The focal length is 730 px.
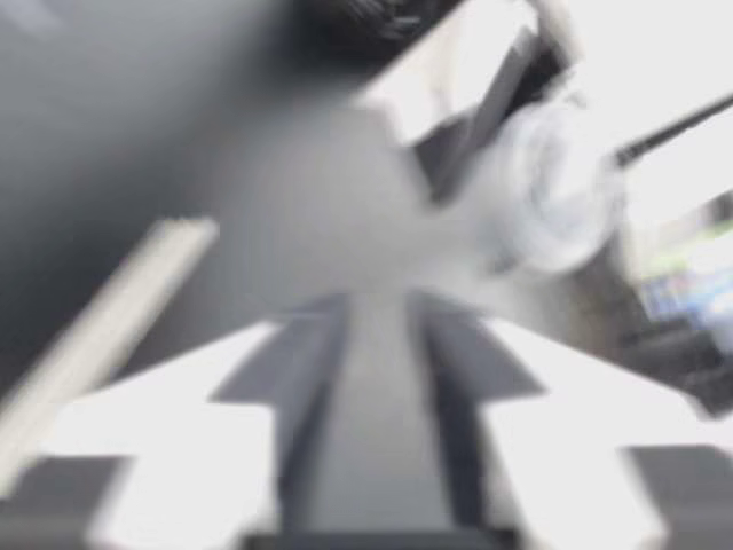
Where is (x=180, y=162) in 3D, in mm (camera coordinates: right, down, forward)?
(-91, -48, 320)

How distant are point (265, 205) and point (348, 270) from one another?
2.39 inches

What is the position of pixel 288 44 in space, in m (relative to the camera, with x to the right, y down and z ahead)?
(-0.060, -0.134, 0.430)

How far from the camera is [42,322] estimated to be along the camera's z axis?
0.793 feet

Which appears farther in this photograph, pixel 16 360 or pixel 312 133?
pixel 312 133

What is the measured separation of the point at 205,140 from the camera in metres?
0.338

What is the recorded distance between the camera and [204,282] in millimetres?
305

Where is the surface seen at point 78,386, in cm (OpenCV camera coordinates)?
(-10.2, 3.8, 24.1)

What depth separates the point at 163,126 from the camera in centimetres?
32.1

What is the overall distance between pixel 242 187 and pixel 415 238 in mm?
141

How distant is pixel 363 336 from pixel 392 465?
6.7 centimetres

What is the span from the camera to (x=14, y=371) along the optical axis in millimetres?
227

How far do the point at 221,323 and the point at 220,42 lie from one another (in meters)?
0.158

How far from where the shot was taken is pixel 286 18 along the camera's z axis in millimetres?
441

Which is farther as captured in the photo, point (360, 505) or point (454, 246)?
point (454, 246)

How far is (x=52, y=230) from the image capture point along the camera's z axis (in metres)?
0.258

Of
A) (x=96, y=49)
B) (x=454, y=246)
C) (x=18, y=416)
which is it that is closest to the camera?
(x=18, y=416)

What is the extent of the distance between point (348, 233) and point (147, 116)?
0.417 ft

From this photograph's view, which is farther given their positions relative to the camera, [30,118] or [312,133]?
[312,133]

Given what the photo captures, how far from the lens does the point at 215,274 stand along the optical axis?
31.1 centimetres

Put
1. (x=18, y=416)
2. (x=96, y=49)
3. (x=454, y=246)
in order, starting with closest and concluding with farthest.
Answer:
(x=18, y=416), (x=96, y=49), (x=454, y=246)

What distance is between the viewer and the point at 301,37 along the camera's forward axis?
44.8cm

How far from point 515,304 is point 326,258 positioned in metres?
0.208
